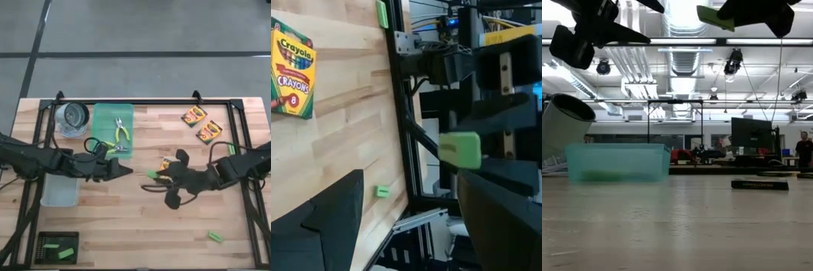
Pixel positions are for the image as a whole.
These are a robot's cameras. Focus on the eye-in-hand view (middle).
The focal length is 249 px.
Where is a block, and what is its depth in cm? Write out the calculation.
Pixel: (461, 148)
Endpoints: (438, 150), (481, 150)
Span in the image = 481 - 438 = 43 px
Actual span: about 2.9 cm
Distance from the camera = focal length * actual span / span in the image = 249 * 2.9 / 43 = 16.8 cm
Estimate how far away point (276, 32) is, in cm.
29.0
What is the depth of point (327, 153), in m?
0.39
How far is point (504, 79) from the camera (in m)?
0.23
